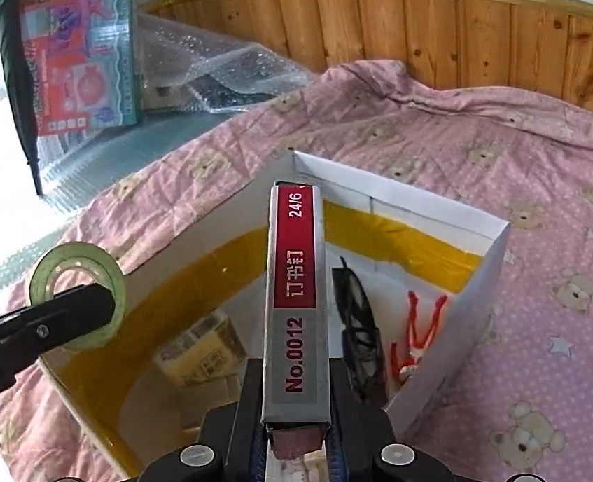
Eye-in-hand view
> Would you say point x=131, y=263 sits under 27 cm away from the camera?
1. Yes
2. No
2
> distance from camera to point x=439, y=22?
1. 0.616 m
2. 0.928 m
1
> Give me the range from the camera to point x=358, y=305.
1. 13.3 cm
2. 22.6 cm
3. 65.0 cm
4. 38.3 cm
4
